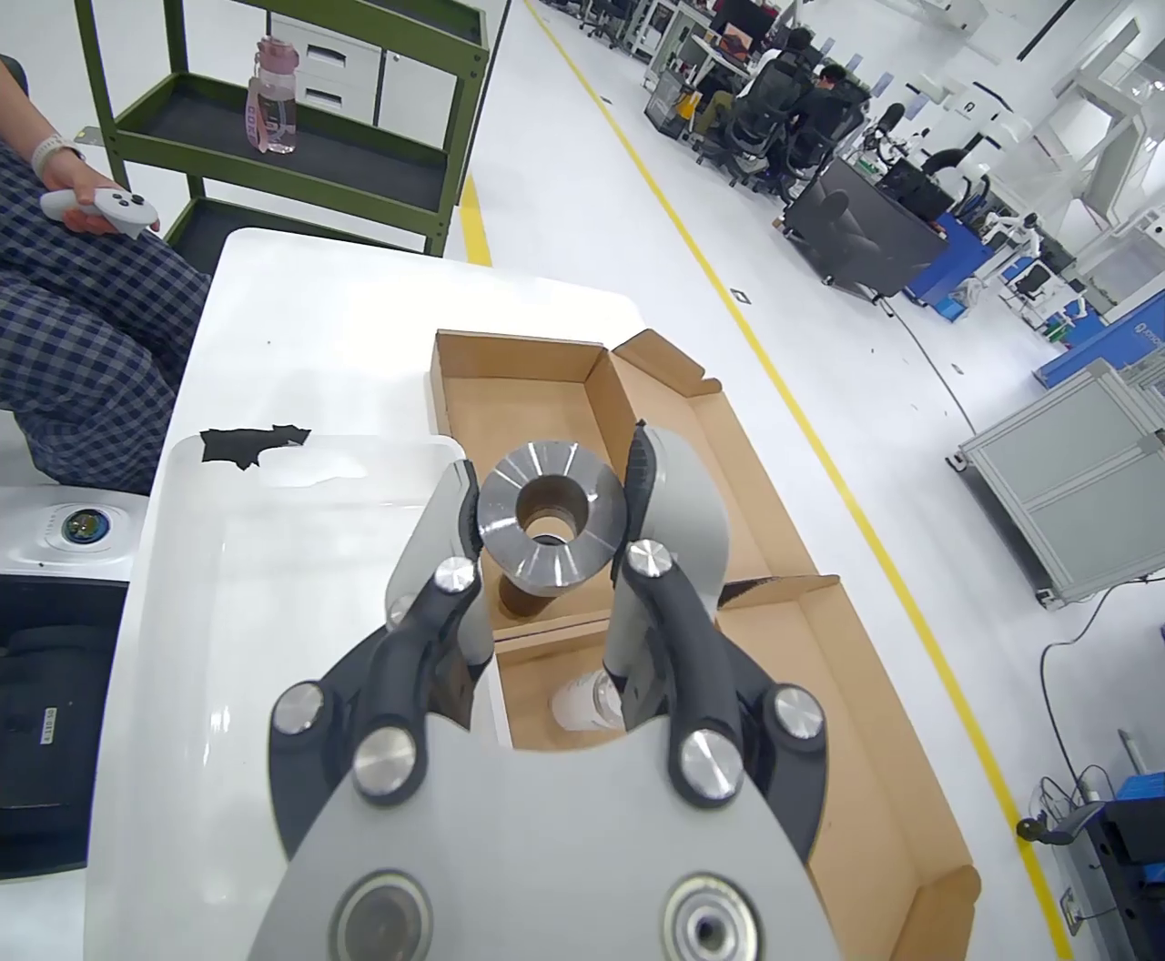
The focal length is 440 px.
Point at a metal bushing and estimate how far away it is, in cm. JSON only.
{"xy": [535, 569], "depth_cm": 10.8}
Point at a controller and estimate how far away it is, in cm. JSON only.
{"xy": [123, 208], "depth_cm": 48.9}
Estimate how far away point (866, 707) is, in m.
0.467
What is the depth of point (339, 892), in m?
0.045
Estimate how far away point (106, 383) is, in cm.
47.3
